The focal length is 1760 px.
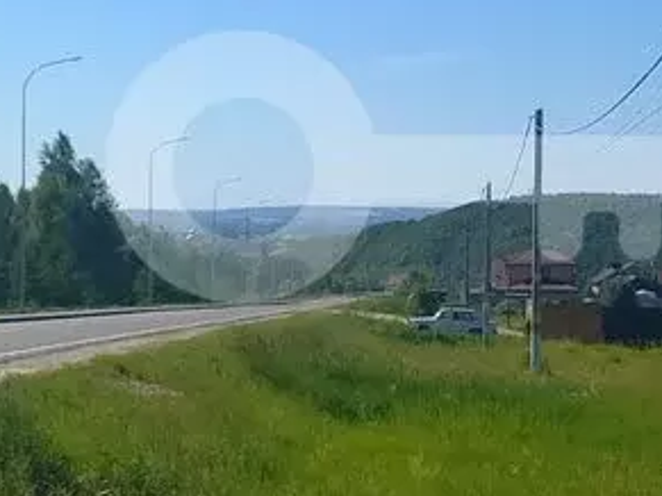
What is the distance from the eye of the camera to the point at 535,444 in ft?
67.4

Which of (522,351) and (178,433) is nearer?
(178,433)

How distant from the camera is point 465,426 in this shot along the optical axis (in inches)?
868

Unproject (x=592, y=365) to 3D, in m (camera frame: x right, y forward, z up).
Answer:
(6.55, 43.85, -2.92)

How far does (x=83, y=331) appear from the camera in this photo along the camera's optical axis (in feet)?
144

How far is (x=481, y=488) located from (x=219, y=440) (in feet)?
8.80

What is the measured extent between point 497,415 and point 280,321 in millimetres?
25293

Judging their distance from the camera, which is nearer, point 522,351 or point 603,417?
point 603,417

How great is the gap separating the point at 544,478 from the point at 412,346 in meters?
32.0

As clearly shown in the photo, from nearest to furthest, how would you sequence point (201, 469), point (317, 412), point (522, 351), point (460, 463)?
point (201, 469) → point (460, 463) → point (317, 412) → point (522, 351)

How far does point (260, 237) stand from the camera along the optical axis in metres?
59.7

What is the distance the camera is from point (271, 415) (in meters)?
22.1

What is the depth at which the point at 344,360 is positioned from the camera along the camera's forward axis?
3356 cm

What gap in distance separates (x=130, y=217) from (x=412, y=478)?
53.8 metres

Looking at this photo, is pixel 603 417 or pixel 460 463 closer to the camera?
pixel 460 463

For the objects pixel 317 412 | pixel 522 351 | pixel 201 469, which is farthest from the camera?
pixel 522 351

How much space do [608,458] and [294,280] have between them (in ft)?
150

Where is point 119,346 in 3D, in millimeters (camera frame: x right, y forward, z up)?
(-3930, 33097, -1836)

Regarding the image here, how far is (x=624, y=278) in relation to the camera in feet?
239

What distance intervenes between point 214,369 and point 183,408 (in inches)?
281

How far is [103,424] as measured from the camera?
15615 mm

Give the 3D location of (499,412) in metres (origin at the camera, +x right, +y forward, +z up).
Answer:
(2.30, 23.94, -2.24)

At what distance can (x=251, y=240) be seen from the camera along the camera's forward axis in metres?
61.3
